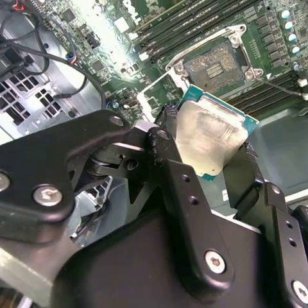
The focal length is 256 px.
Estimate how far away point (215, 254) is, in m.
0.064
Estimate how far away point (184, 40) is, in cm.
28.6
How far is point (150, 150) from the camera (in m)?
0.104
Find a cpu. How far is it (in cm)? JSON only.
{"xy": [210, 138], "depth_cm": 14.6}
